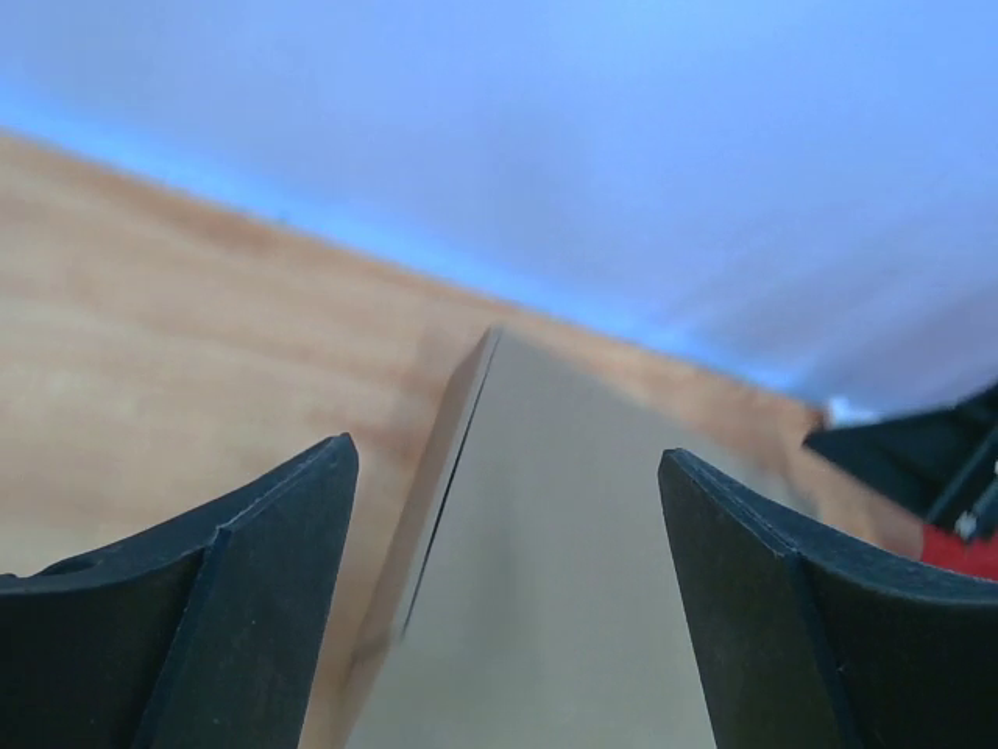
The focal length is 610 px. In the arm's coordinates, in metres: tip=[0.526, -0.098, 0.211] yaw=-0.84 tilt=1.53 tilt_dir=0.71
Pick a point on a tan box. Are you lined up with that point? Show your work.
Tan box: at (524, 624)
Going straight down, the gripper lands at: (317, 634)
Gap right in the image ≈ 0.076 m
Gap up in the image ≈ 0.001 m
Image right, in the arm's axes = (cos(yaw), sin(yaw)) = (cos(-0.84), sin(-0.84)) = (0.667, -0.745)
Image up, in the arm's axes = (-sin(yaw), cos(yaw)) = (0.745, 0.667)
Move = gap right × image right + gap up × image up = 0.076 × (0.667, -0.745) + 0.001 × (0.745, 0.667) = (0.051, -0.056) m
Goal = tip + move = (0.526, -0.098) + (0.051, -0.056) = (0.577, -0.154) m
Distance to move = √(0.051² + (-0.056)²) = 0.076 m
Lined up (within 0.02 m)? 0.076 ≥ 0.02, so no
